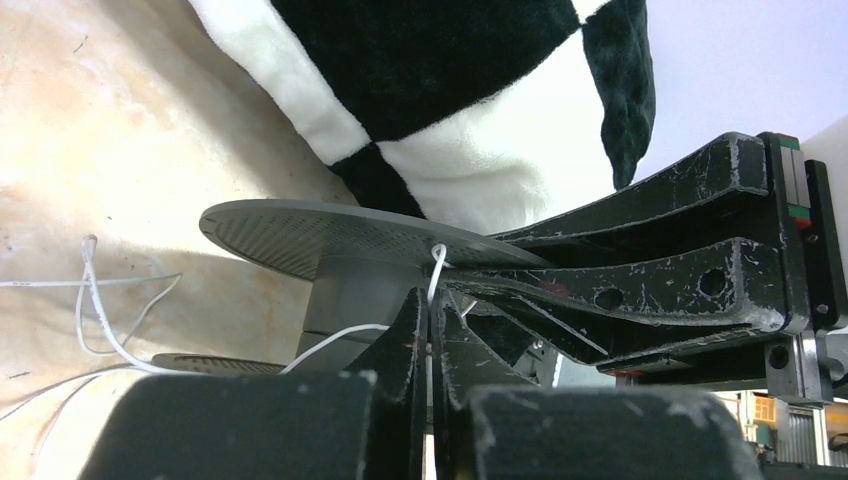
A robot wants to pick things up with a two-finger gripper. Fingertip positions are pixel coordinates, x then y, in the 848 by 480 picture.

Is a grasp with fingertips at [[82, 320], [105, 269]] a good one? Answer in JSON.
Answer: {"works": false, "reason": "slips"}

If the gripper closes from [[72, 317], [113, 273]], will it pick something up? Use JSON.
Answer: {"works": false, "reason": "slips"}

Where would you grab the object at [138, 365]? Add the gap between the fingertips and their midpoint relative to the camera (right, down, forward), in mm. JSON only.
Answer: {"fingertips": [[66, 321], [129, 300]], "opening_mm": 28, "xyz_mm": [-172, 36, 221]}

